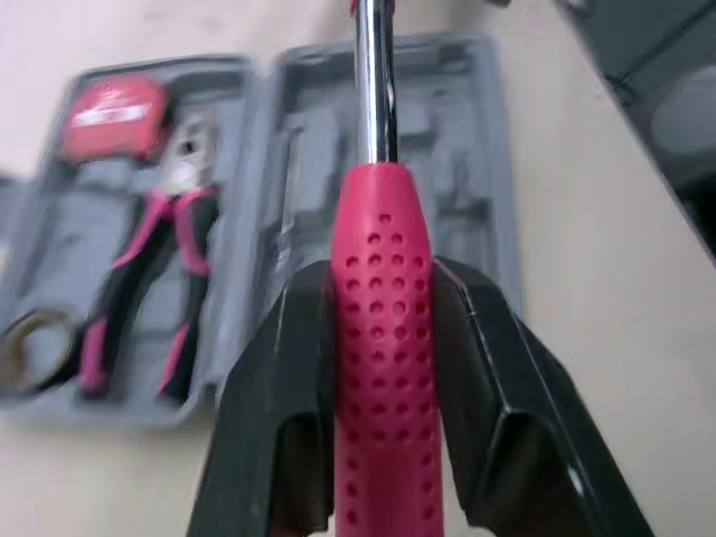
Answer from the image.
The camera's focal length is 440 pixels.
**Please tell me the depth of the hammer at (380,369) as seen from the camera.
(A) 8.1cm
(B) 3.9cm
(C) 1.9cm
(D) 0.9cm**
(A) 8.1cm

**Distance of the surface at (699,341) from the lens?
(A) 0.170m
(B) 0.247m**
(A) 0.170m

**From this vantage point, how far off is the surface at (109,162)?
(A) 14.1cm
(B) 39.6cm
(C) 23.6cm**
(C) 23.6cm

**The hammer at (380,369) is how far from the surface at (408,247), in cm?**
2.4cm

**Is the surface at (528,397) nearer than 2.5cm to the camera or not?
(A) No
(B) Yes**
(A) No

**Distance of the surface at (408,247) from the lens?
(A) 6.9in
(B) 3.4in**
(B) 3.4in

